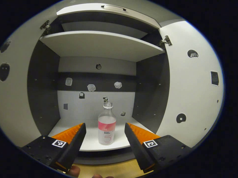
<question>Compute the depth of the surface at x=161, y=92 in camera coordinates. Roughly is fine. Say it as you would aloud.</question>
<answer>Thirty-two centimetres</answer>
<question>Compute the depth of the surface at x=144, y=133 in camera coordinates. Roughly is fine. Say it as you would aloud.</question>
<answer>Ten centimetres</answer>
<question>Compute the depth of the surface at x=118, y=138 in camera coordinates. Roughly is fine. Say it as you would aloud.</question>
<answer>Twenty-eight centimetres</answer>
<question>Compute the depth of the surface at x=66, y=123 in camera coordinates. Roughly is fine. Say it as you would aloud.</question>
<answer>Thirty-three centimetres</answer>
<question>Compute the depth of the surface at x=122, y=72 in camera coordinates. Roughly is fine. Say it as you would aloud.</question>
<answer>Forty-seven centimetres</answer>
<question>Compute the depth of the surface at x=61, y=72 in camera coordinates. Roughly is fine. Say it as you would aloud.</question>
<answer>Thirty-five centimetres</answer>
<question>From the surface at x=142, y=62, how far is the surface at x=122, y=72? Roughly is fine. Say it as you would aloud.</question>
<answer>Fifteen centimetres</answer>
